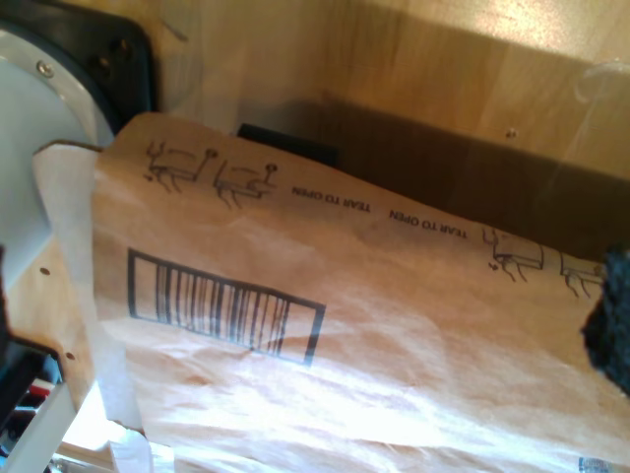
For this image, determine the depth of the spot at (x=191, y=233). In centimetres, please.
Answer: 20.8 cm
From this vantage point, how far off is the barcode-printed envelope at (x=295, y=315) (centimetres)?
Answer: 21.9 cm
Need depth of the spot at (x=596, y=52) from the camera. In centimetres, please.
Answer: 23.3 cm
